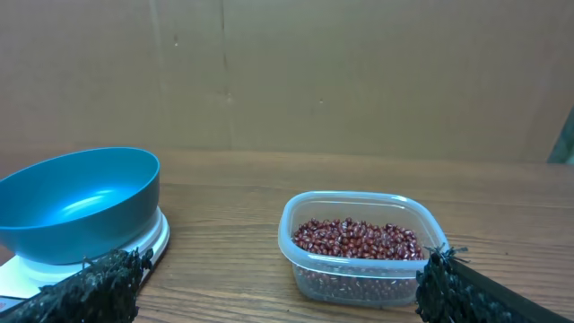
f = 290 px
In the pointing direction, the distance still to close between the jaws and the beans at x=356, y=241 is 0.17 m.
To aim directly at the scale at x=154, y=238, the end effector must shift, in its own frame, down.
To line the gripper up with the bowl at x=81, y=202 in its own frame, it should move 0.27 m left and 0.13 m down.
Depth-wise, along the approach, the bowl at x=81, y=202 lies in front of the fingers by 0.24 m.
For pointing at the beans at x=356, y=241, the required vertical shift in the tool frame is down.
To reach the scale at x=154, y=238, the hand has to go left.
